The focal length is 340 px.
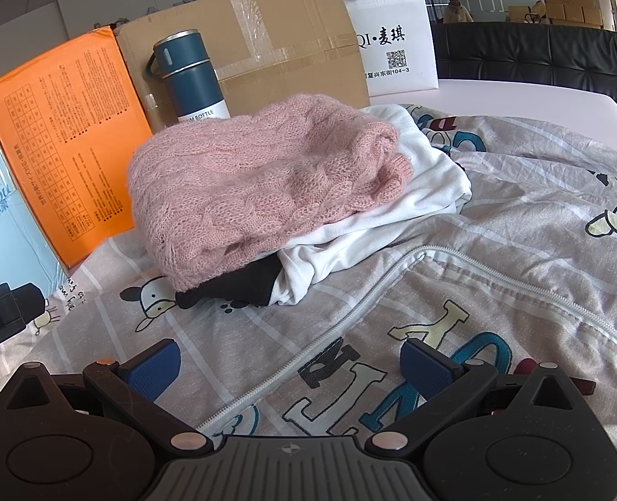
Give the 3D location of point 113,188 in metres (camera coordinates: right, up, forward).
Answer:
(-0.258, 0.085, 0.399)

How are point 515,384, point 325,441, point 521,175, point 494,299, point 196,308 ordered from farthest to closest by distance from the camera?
point 521,175 > point 196,308 > point 494,299 > point 515,384 > point 325,441

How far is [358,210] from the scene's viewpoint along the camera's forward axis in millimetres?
242

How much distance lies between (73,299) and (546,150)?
497 millimetres

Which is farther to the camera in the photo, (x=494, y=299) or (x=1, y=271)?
(x=1, y=271)

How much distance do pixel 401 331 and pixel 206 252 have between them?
0.112m

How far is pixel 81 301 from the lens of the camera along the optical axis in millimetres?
300

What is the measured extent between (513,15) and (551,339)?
23.162 ft

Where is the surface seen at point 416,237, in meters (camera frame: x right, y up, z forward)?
(0.073, 0.009, 0.224)

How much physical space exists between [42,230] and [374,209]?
370 mm

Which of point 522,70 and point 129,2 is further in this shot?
point 129,2

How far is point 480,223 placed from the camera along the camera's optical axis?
20.0 centimetres

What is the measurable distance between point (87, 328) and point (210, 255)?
5.20 inches

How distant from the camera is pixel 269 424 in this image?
0.481 ft

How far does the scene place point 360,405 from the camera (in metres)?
0.142

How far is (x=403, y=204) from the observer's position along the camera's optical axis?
242 millimetres

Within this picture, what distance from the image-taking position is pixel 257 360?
182 mm

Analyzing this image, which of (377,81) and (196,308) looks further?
(377,81)

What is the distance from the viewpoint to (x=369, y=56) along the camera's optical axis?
0.658m

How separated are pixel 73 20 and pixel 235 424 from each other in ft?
14.169

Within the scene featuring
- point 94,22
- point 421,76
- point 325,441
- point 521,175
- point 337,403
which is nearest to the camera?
point 325,441

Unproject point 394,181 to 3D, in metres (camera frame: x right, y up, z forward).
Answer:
(0.063, 0.050, 0.242)

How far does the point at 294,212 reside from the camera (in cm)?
20.5
